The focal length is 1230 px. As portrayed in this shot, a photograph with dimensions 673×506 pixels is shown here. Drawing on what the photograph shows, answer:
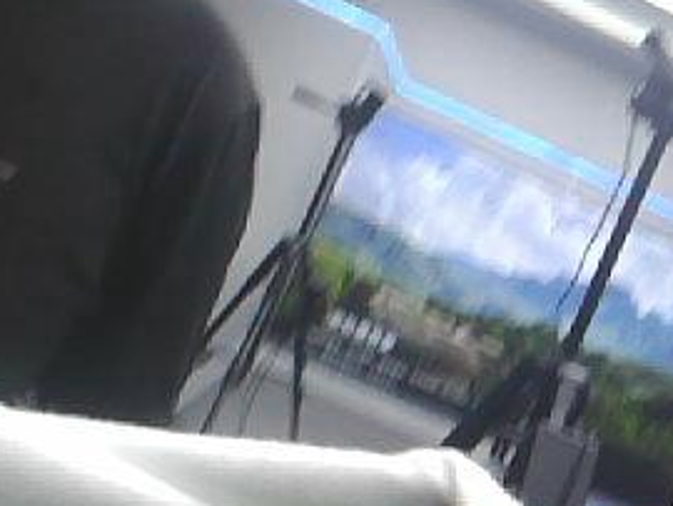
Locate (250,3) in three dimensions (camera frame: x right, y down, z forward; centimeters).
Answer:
(-22.3, -65.7, 330.4)

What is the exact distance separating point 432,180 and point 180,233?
8.907 feet

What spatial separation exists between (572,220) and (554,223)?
1.90 inches

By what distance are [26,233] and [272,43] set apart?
2806 mm

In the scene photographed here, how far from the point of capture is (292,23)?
3.31 m

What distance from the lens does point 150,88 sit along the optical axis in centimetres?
57.8

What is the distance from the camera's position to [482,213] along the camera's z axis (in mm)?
3298

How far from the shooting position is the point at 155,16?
579mm

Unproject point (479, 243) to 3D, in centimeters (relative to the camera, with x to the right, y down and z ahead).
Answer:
(38.6, -2.7, 330.1)

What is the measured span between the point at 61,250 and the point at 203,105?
95mm

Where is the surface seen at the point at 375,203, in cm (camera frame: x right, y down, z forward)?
(10.4, -13.4, 330.2)

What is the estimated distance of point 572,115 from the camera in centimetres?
329.7

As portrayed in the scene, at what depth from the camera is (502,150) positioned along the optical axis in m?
3.29

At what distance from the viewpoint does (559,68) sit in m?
3.29

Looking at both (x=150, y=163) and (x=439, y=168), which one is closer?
(x=150, y=163)

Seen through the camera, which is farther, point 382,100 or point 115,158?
point 382,100

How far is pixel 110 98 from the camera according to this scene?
567 millimetres

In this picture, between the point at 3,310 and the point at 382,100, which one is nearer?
the point at 3,310

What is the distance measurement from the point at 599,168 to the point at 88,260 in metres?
2.84

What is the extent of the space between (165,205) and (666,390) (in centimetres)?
305.0

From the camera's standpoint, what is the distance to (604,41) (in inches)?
129.40
